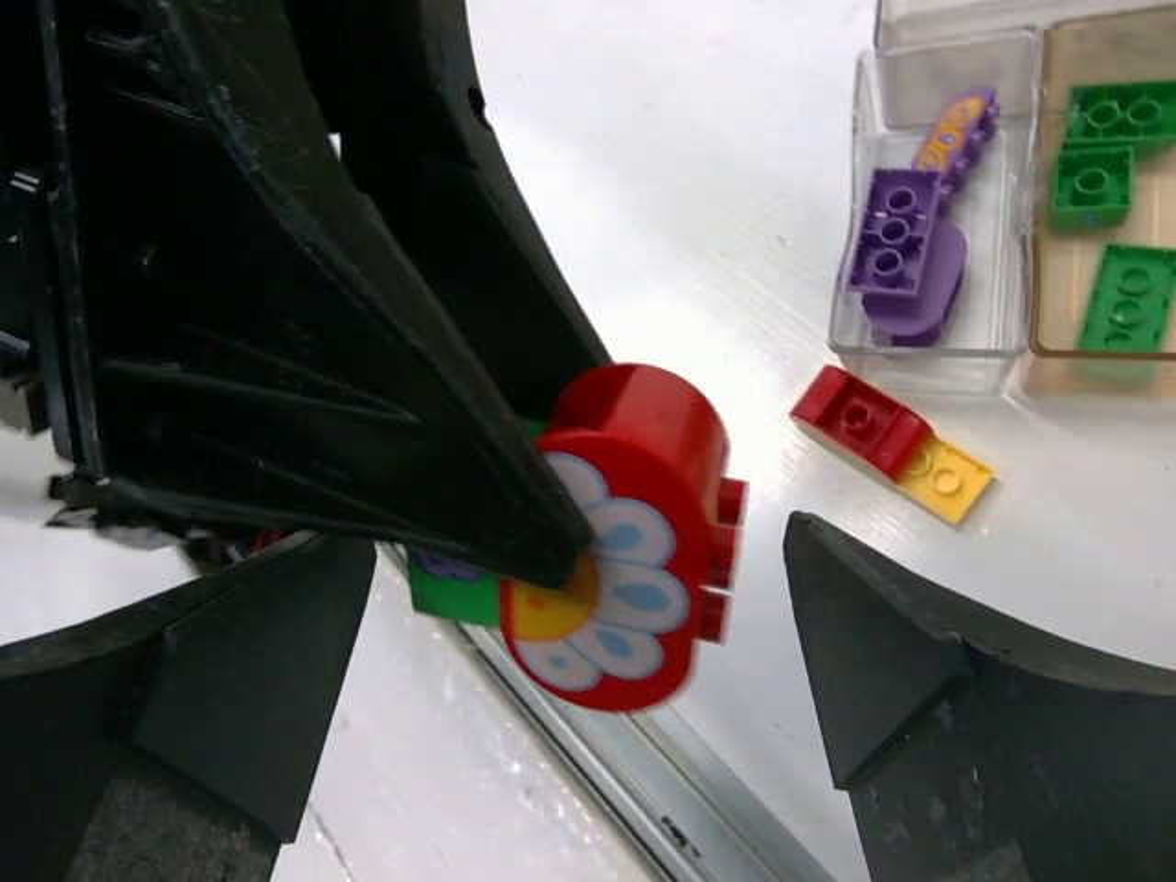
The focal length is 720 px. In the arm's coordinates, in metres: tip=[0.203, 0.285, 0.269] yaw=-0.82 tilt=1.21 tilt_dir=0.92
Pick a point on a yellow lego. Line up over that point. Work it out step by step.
Yellow lego: pixel (941, 478)
Going straight down, the gripper lands at: (575, 528)
Gap right in the image ~ 0.074 m
Gap up in the image ~ 0.059 m
Image right, in the arm's axes = (cos(yaw), sin(yaw)) = (cos(-0.82), sin(-0.82)) = (0.682, -0.731)
Image up, in the arm's axes = (-sin(yaw), cos(yaw)) = (0.731, 0.682)
Move = gap right * image right + gap up * image up = 0.074 * (0.682, -0.731) + 0.059 * (0.731, 0.682) = (0.094, -0.014) m
New position = tip + move = (0.203, 0.285) + (0.094, -0.014) = (0.297, 0.271) m
Length of the move = sqrt(0.094**2 + (-0.014)**2) = 0.095 m
Already lined up (within 0.02 m)? 0.095 >= 0.02, so no
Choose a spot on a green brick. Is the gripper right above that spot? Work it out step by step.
Green brick: pixel (1096, 175)
Going straight down, the gripper lands at: (575, 528)
Gap right in the image ~ 0.160 m
Gap up in the image ~ 0.194 m
Image right, in the arm's axes = (cos(yaw), sin(yaw)) = (cos(-0.82), sin(-0.82)) = (0.682, -0.731)
Image up, in the arm's axes = (-sin(yaw), cos(yaw)) = (0.731, 0.682)
Move = gap right * image right + gap up * image up = 0.160 * (0.682, -0.731) + 0.194 * (0.731, 0.682) = (0.251, 0.015) m
New position = tip + move = (0.203, 0.285) + (0.251, 0.015) = (0.454, 0.300) m
Length of the move = sqrt(0.251**2 + 0.015**2) = 0.251 m
Lined up (within 0.02 m)? 0.251 >= 0.02, so no
